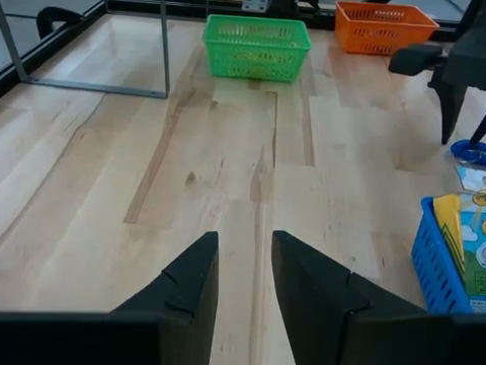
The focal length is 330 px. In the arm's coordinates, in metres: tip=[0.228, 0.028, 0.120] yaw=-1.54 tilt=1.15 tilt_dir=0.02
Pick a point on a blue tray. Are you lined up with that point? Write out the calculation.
Blue tray: at (441, 287)
Spot straight below the gripper: below the image
Gap right in the image ≈ 0.141 m
Gap up in the image ≈ 0.042 m
Image right, in the arm's axes = (cos(yaw), sin(yaw)) = (cos(-1.54), sin(-1.54)) = (0.031, -1.000)
Image up, in the arm's axes = (-sin(yaw), cos(yaw)) = (1.000, 0.031)
Move = gap right · image right + gap up · image up = 0.141 · (0.031, -1.000) + 0.042 · (1.000, 0.031) = (0.046, -0.140) m
New position = tip + move = (0.228, 0.028) + (0.046, -0.140) = (0.274, -0.112) m
Length of the move = √(0.046² + (-0.140)²) = 0.147 m
Lined up (within 0.02 m)? 0.147 ≥ 0.02, so no
